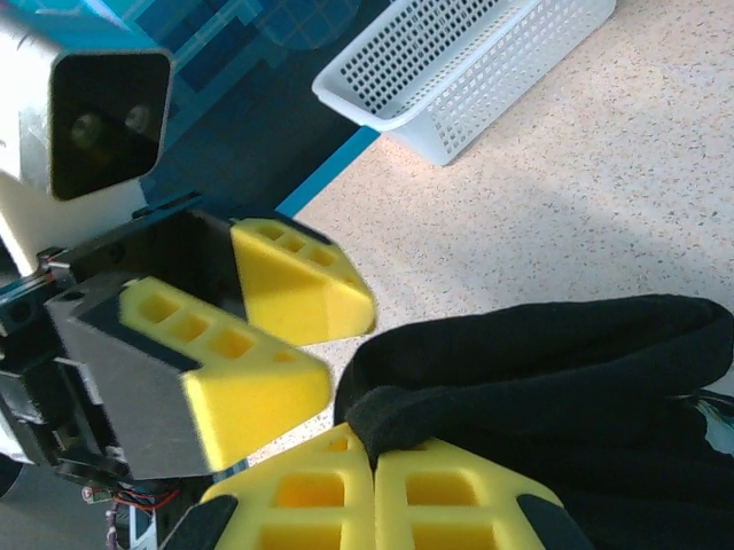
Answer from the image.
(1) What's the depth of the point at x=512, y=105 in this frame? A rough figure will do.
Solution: approximately 52 cm
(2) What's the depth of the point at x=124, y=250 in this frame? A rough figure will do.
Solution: approximately 15 cm
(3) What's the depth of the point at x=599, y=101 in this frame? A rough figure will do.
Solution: approximately 45 cm
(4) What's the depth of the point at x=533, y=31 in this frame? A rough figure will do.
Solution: approximately 45 cm
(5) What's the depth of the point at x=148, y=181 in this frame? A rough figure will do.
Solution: approximately 63 cm
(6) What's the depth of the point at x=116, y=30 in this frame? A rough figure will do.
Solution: approximately 13 cm
